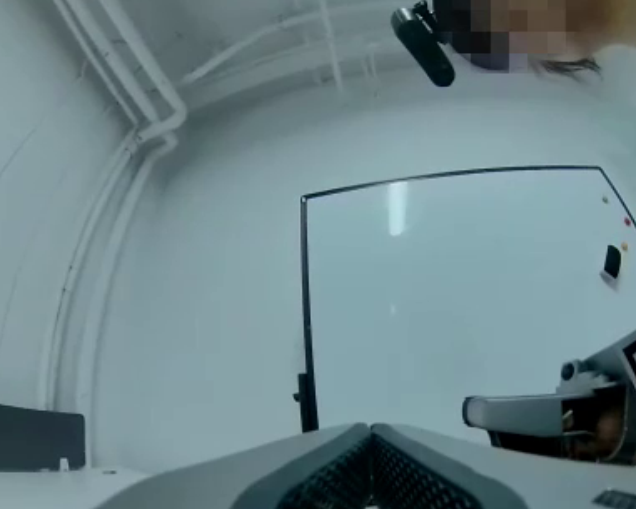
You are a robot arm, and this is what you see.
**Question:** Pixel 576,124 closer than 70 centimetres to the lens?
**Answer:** no

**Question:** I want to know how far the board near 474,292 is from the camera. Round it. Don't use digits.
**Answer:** fifty-three centimetres

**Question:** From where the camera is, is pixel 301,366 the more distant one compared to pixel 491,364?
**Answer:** yes

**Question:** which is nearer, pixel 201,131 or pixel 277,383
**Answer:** pixel 277,383

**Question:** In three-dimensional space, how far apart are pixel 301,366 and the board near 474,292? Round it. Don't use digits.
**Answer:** sixty-eight centimetres

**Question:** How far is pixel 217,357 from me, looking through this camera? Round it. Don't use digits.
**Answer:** one hundred five centimetres

